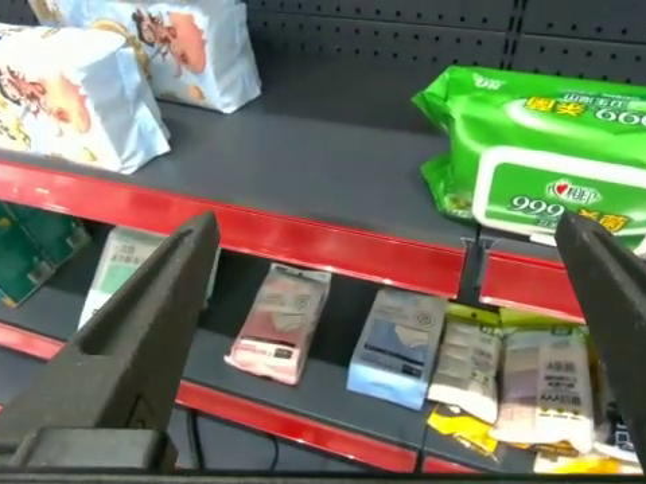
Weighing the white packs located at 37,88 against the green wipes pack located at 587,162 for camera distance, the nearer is the green wipes pack.
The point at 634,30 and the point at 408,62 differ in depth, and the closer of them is the point at 634,30.
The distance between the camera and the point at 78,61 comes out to 355 millimetres.
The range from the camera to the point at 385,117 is 463 millimetres.
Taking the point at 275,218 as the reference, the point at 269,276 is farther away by 449 millimetres.
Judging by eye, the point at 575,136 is 239 millimetres from the camera.
